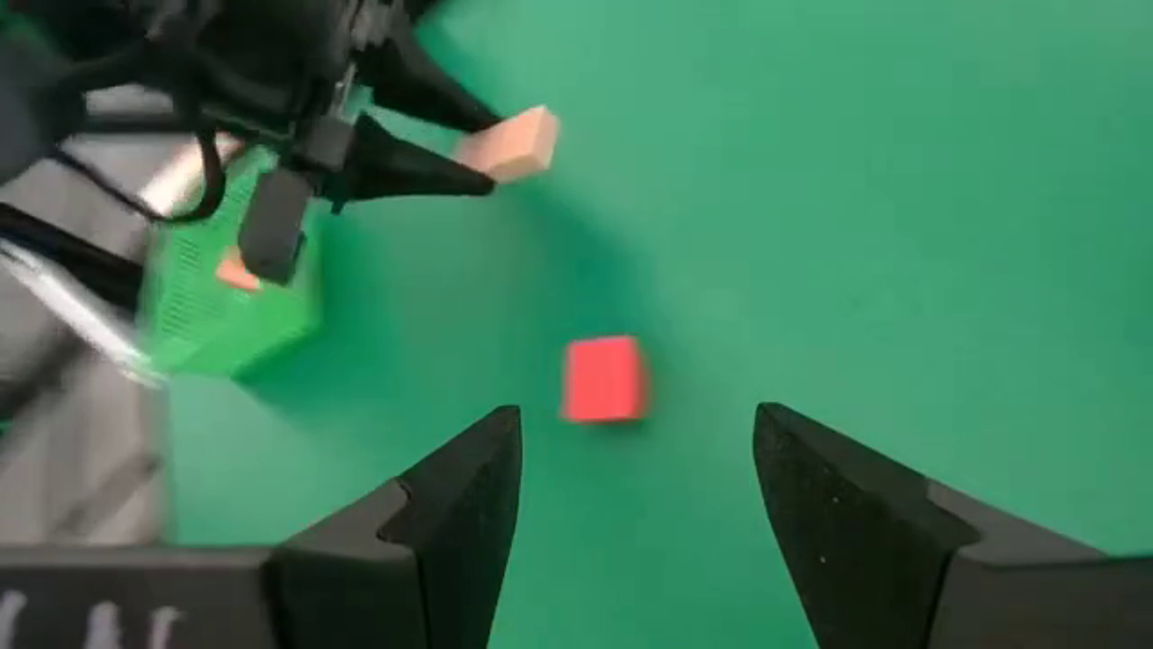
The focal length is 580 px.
distance from camera to the pink cube at pixel 606,381 in inches? Just the number. 10.2
Give me the width of the pink cube at pixel 606,381, please. I need it in inches. Just the number. 1.4
